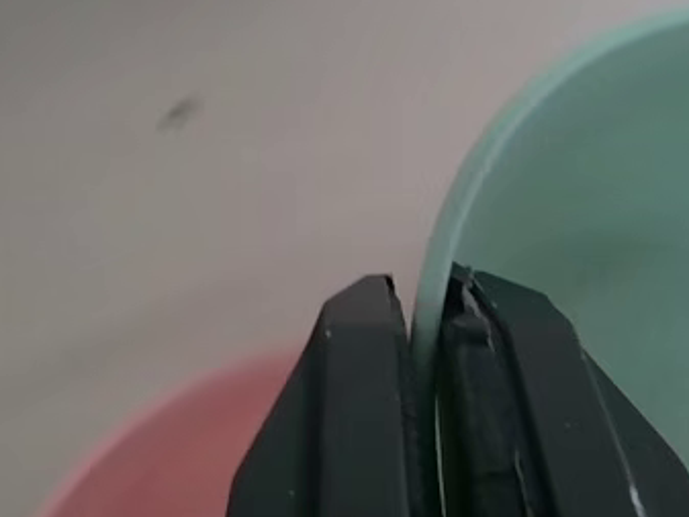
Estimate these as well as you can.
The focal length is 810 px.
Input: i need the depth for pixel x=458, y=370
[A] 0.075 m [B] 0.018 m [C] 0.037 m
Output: A
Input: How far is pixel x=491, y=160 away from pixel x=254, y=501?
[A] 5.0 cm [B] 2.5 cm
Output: A
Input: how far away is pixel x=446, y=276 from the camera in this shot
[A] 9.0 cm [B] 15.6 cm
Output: A
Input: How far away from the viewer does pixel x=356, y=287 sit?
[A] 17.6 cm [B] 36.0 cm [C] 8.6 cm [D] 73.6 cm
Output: C
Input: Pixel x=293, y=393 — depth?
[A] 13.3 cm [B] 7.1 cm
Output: B
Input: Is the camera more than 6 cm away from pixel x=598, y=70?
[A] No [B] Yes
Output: B
